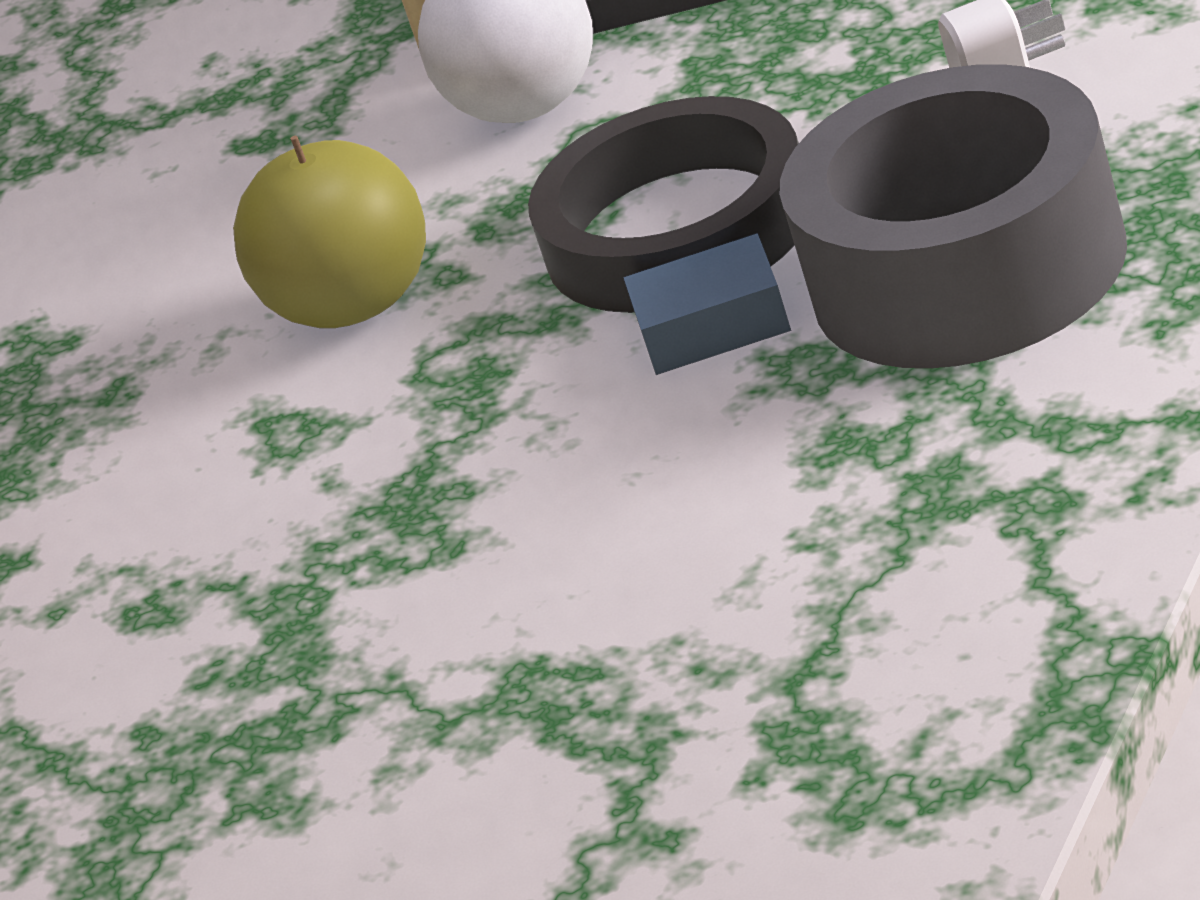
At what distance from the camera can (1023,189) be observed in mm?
1414

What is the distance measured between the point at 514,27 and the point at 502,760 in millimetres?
362

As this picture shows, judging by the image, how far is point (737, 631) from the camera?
1347 millimetres

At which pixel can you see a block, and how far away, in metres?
(707, 304), 1.463 metres

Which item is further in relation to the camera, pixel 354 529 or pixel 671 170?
pixel 671 170

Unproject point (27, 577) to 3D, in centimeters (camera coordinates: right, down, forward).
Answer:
(-19.5, 4.3, 147.8)

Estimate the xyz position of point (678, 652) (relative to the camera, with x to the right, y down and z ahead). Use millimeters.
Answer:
(24, 63, 1347)

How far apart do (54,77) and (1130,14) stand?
1.493 feet

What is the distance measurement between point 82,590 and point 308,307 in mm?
135

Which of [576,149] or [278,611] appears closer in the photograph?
[278,611]

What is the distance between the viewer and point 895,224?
1418 mm

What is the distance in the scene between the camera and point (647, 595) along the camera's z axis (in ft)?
4.510

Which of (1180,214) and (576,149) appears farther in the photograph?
(576,149)

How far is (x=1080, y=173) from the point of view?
141.5 centimetres

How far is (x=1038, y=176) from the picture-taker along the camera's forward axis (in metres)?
1.417

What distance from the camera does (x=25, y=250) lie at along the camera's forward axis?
165.8 centimetres

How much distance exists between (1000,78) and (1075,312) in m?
0.094

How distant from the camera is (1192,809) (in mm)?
2404
